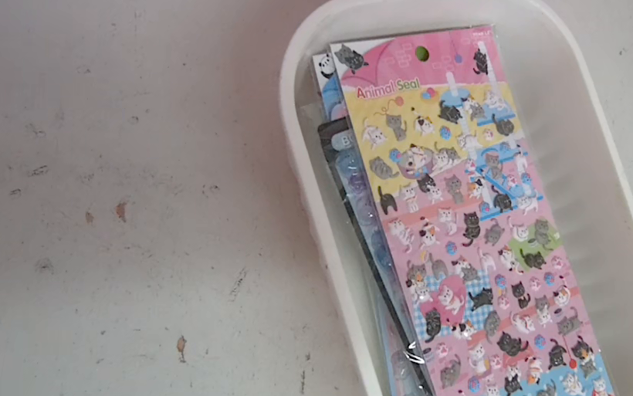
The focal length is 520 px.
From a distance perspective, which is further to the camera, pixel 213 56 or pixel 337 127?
pixel 213 56

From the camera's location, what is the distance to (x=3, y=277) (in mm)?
249

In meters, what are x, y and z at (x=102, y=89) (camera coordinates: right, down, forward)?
(-0.093, -0.046, 0.272)

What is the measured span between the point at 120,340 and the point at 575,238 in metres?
0.23

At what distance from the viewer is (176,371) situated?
0.819ft

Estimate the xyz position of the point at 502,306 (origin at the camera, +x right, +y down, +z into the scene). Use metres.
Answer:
(0.093, 0.051, 0.243)

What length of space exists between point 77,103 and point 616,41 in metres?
0.34

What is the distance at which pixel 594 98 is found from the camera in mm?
249

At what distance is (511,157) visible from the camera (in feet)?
0.86

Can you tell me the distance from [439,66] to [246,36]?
4.02 inches

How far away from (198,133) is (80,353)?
0.341ft

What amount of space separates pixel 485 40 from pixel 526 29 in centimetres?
2.4

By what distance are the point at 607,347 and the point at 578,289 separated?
4.5cm

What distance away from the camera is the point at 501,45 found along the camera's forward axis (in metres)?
0.28

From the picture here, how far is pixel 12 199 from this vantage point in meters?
0.26

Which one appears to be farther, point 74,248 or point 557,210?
point 557,210

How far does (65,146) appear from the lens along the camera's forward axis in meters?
0.26

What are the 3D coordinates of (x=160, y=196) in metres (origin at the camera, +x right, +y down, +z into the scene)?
(-0.068, 0.000, 0.265)

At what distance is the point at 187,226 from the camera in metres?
0.26

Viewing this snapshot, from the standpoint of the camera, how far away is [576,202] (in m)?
0.27
